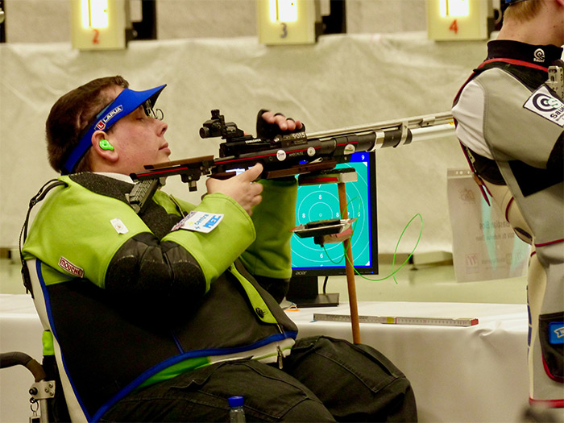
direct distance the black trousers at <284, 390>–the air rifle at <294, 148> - 0.65m
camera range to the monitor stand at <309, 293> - 3.32m
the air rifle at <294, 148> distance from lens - 2.72m
